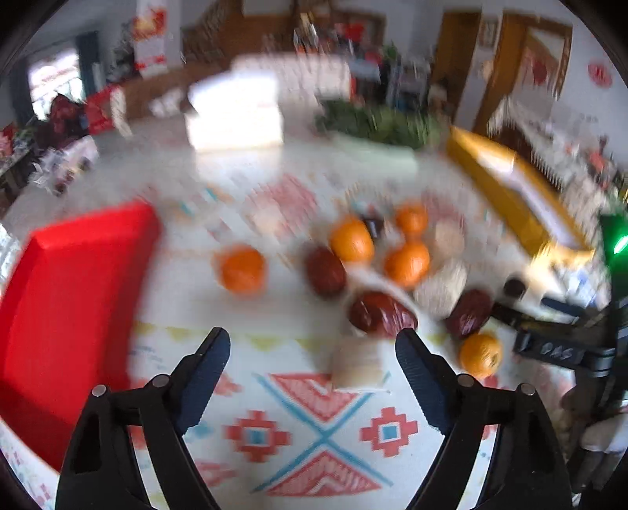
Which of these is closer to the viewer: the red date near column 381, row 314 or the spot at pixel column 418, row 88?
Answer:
That would be the red date near column 381, row 314.
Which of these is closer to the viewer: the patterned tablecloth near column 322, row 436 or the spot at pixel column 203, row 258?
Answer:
That would be the patterned tablecloth near column 322, row 436.
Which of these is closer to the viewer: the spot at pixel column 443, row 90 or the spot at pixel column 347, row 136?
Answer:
That would be the spot at pixel column 347, row 136.
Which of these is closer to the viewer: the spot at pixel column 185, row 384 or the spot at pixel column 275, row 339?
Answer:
That would be the spot at pixel column 185, row 384.
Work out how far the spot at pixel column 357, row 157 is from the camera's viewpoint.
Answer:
Looks like 311 mm.
